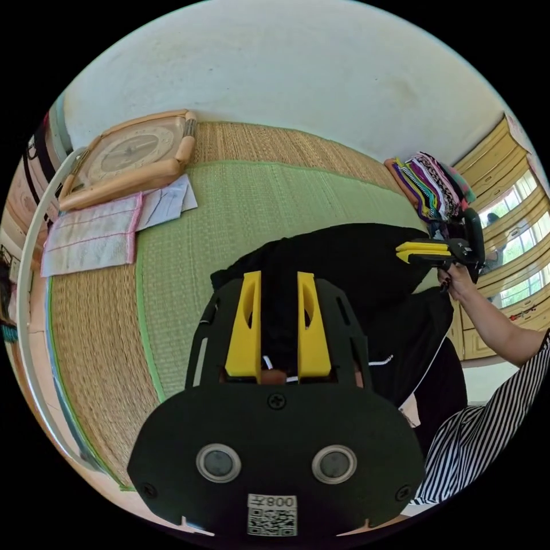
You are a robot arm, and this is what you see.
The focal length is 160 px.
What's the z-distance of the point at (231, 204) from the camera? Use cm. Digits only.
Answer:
35.3
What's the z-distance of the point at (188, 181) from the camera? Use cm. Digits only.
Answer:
32.6
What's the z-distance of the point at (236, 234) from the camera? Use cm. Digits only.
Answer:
33.6
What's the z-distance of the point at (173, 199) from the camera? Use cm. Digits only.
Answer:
29.9
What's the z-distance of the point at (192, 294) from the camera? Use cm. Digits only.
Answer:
27.3
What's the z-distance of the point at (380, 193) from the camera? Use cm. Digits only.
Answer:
64.8
